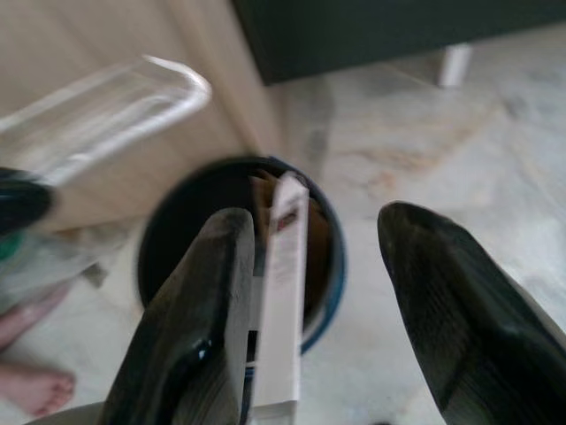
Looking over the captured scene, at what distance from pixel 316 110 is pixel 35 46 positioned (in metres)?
0.616

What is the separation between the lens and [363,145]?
31.43 inches

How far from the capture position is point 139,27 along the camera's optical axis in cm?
31.0

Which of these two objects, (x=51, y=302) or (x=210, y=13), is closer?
(x=210, y=13)

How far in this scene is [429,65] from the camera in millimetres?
834

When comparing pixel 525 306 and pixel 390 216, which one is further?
pixel 390 216

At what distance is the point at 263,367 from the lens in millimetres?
296

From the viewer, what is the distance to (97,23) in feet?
1.002

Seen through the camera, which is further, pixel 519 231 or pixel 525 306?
pixel 519 231

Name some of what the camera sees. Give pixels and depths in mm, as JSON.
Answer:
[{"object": "long white box", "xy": [281, 293], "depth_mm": 333}]

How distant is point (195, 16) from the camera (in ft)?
1.034

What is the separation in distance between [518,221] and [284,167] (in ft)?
1.564

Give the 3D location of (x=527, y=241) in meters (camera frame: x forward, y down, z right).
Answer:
(0.607, 0.068, 0.444)

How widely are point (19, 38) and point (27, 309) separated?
77.5cm

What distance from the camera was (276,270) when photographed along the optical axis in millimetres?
347

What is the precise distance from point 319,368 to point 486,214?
42.0 centimetres

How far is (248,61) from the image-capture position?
1.636 ft

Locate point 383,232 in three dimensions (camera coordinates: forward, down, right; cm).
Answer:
(9.6, 0.8, 2.9)
